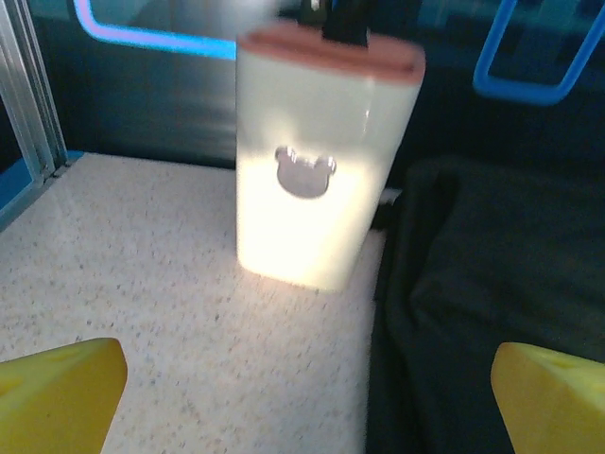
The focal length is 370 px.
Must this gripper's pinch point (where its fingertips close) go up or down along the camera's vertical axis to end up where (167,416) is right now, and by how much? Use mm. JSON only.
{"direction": "down", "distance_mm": 92}

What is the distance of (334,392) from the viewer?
10.71 inches

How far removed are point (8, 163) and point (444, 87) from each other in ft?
1.769

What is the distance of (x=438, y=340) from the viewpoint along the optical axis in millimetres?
285

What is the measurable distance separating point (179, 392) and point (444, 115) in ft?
1.451

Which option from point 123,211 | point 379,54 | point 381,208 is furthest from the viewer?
point 381,208

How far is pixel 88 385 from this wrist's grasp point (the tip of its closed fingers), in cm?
5.0

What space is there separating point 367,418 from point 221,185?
0.320 m

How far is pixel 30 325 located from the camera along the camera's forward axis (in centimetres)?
28.0

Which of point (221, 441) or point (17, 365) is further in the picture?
point (221, 441)

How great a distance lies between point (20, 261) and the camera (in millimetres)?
328

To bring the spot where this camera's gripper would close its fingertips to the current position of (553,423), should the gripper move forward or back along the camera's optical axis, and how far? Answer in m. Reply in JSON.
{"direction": "back", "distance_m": 0.022}

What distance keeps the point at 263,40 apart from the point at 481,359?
0.279m

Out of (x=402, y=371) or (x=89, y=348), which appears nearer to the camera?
(x=89, y=348)

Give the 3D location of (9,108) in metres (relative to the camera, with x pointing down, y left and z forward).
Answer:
(-0.133, 0.330, 0.411)

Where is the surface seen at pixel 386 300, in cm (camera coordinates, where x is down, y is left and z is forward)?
(6.4, -7.3, 32.0)

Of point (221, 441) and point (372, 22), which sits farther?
point (372, 22)

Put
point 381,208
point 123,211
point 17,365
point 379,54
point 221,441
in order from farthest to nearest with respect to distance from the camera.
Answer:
point 381,208, point 123,211, point 379,54, point 221,441, point 17,365

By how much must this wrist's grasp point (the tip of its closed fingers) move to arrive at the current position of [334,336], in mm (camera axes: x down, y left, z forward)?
(59, -26, 219)

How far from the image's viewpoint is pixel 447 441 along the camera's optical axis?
0.224m

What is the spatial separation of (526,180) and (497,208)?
0.077 m

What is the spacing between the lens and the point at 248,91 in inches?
9.95

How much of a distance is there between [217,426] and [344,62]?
25.1 cm

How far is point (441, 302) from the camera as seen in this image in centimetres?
29.9

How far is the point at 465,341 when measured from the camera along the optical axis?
0.282 metres

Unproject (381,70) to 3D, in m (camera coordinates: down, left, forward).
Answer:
(-0.098, -0.050, 0.231)

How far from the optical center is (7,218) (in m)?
0.373
